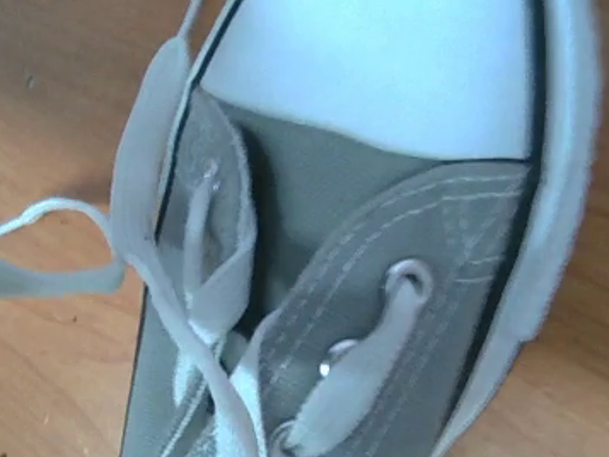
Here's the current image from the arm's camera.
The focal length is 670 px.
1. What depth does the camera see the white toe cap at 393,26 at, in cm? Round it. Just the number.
12
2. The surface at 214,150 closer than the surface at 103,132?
yes
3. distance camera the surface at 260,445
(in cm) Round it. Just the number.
11
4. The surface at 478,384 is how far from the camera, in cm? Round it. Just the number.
13
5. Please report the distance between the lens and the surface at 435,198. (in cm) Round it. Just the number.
11
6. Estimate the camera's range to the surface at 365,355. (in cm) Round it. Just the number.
11
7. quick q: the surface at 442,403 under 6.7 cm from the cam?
no
